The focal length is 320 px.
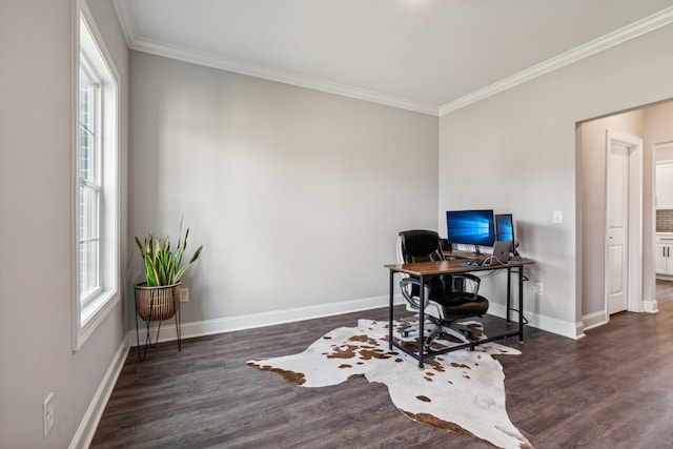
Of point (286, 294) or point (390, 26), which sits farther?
point (286, 294)

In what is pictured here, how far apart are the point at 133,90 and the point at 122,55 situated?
1.13 ft

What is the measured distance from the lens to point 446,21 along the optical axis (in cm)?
258

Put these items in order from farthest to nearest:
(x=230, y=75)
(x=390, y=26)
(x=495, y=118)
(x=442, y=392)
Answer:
(x=495, y=118) → (x=230, y=75) → (x=390, y=26) → (x=442, y=392)

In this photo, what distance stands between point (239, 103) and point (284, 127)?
52cm

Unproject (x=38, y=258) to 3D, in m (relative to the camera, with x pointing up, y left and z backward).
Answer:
(-0.12, 1.11, -1.18)

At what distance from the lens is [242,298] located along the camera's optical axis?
10.8ft

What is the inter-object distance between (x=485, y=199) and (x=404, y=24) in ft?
7.52

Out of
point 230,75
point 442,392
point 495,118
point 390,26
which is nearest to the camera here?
point 442,392

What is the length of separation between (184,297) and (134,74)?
2.09m

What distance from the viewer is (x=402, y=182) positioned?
4.30 m

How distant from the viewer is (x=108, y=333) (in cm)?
217

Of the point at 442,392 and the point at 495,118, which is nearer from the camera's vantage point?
the point at 442,392

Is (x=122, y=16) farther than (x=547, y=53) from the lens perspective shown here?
No

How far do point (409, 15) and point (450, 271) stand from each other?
2.03 m

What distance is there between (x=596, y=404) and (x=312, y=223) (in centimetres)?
279

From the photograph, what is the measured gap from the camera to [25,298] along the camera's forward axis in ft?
3.60

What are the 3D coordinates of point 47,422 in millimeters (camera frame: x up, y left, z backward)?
(-755, 1102, -1215)

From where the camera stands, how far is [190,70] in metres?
3.08

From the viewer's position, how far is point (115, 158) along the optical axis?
2379mm

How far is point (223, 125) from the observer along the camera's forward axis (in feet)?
10.5

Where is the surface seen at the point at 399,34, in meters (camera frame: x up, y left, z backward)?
(1.65, -0.54, -2.77)

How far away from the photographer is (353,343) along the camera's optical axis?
2.92 meters
